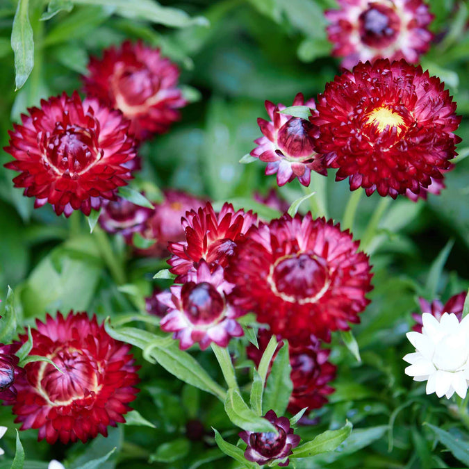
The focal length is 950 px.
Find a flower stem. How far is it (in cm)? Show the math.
Location: (226, 366)
Edges: (215, 344), (237, 390)
Apparent span = sqrt((237 - 215)^2 + (390 - 344)^2) = 51 px
Actual span: about 1.8 cm
Distance from the camera = focal length * actual span / apparent span = 950 * 1.8 / 51 = 33.5 cm
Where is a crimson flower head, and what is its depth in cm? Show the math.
Location: (300, 277)
Edges: (231, 260), (365, 292)
Apparent span = sqrt((365 - 231)^2 + (292 - 260)^2) = 138 px
Actual span: about 4.4 cm
Distance from the camera = focal length * actual span / apparent span = 950 * 4.4 / 138 = 30.3 cm
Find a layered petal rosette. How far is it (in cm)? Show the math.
Location: (388, 127)
Edges: (318, 102), (456, 153)
Apparent span = sqrt((456 - 318)^2 + (153 - 102)^2) = 147 px
Actual span: about 5.0 cm
Distance from the camera = focal length * actual span / apparent span = 950 * 5.0 / 147 = 32.3 cm
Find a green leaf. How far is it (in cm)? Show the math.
Location: (278, 383)
Edges: (275, 413), (285, 340)
Apparent span = sqrt((285 - 275)^2 + (413 - 340)^2) = 74 px
Actual span: about 2.7 cm
Distance from the camera = focal length * actual span / apparent span = 950 * 2.7 / 74 = 34.7 cm
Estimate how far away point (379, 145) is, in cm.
31.8
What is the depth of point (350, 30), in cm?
43.9
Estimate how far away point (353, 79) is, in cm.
33.0
